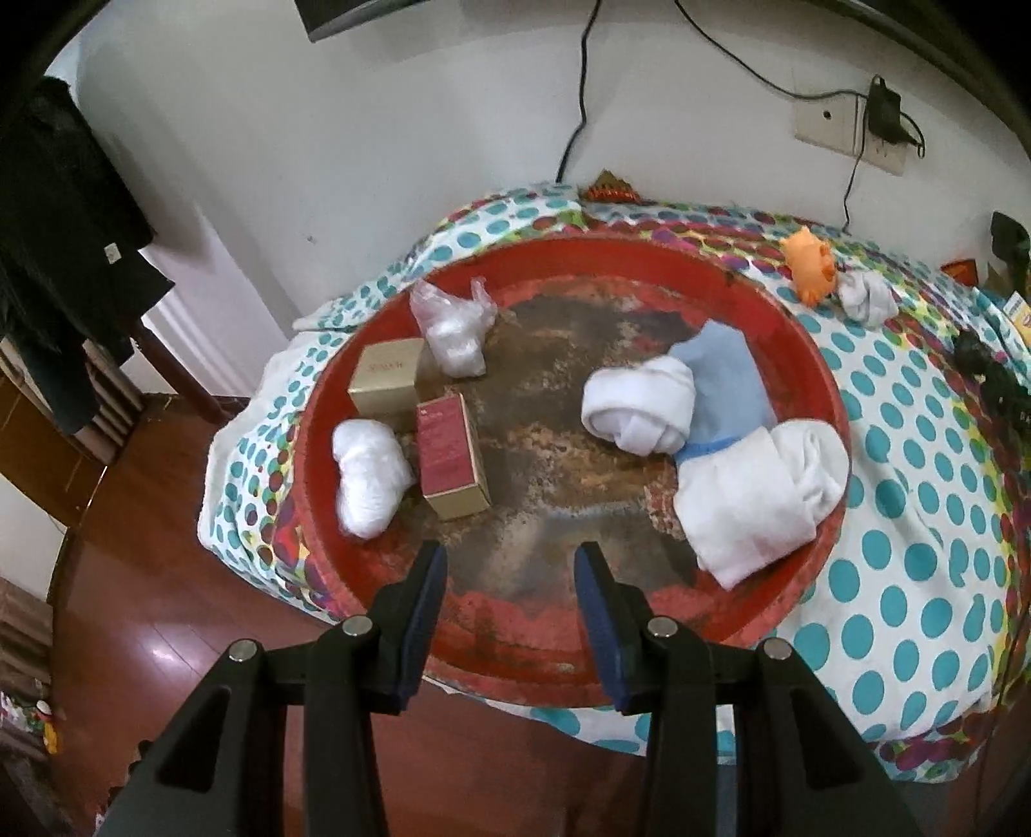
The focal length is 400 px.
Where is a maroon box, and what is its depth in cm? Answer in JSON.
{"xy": [449, 451], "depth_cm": 20.4}
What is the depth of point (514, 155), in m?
0.405
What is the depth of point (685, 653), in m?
0.065
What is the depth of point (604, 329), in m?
0.277
